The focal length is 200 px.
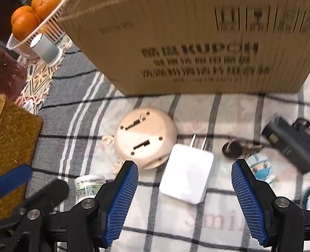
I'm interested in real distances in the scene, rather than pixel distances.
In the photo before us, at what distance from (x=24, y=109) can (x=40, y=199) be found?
245mm

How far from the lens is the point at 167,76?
0.206 metres

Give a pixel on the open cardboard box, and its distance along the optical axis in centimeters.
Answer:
(200, 33), 13.4 centimeters

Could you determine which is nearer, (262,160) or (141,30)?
(141,30)

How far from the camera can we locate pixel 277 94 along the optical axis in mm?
201

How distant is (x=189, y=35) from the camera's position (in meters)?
0.139

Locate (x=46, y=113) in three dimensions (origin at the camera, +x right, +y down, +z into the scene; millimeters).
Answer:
(-209, -20, 339)

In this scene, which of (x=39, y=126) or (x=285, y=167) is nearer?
(x=285, y=167)

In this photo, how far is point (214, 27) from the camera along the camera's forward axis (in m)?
0.125

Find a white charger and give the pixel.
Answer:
(187,174)

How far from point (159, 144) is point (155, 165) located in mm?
25

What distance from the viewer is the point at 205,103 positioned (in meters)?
0.233

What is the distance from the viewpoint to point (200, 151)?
0.193 m

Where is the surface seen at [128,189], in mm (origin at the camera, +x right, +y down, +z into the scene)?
(-15, 34, 102)

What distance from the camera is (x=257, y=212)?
6.6 centimetres

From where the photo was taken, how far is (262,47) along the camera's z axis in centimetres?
13.1

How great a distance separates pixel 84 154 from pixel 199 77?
0.189 meters

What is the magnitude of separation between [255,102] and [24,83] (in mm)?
512

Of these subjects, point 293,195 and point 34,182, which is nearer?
point 293,195
